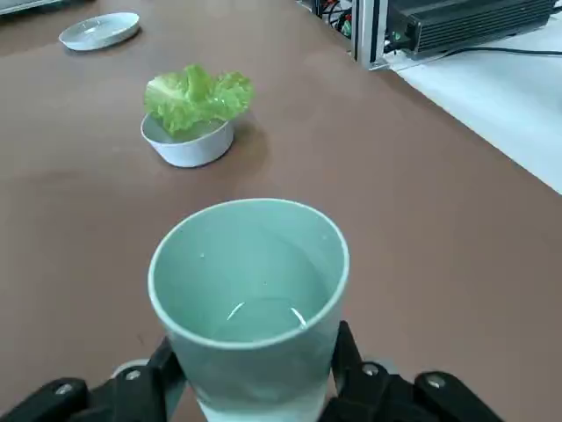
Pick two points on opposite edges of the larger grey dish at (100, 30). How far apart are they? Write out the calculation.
Physical span ≈ 17.3 cm
Opposite edges: (62, 43), (138, 21)
Apparent span = √((138 − 62)² + (43 − 21)²) = 79 px
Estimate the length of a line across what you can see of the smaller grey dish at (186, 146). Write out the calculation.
Physical span ≈ 10.2 cm
Opposite edges: (145, 139), (230, 146)
Apparent span = √((230 − 145)² + (146 − 139)²) = 85 px
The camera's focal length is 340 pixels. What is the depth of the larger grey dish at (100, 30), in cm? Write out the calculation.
Depth = focal length × physical span ÷ apparent span = 340 × 17.3 ÷ 79 = 74.5 cm
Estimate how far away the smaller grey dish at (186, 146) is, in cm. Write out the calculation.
Depth = focal length × physical span ÷ apparent span = 340 × 10.2 ÷ 85 = 40.8 cm
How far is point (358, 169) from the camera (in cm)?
39.4
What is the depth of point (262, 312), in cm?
16.3
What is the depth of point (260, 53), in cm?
63.7
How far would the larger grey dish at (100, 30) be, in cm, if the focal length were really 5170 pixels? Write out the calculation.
Depth = focal length × physical span ÷ apparent span = 5170 × 17.3 ÷ 79 = 1132.2 cm
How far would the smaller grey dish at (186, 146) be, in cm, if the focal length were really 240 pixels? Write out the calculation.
Depth = focal length × physical span ÷ apparent span = 240 × 10.2 ÷ 85 = 28.8 cm
